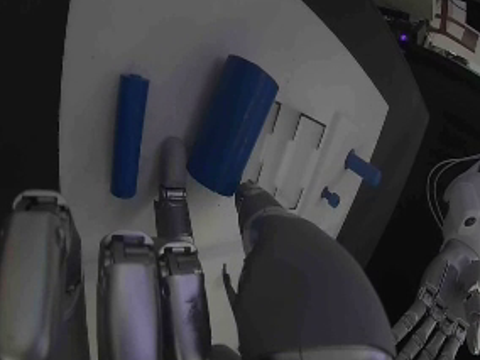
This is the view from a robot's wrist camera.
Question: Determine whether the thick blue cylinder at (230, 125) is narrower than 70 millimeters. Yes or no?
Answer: yes

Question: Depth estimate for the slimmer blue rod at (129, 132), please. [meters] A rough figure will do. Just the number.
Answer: 0.10

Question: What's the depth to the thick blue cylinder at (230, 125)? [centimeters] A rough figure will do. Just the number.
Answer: 11

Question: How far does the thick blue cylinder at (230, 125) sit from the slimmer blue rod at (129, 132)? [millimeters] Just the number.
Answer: 51

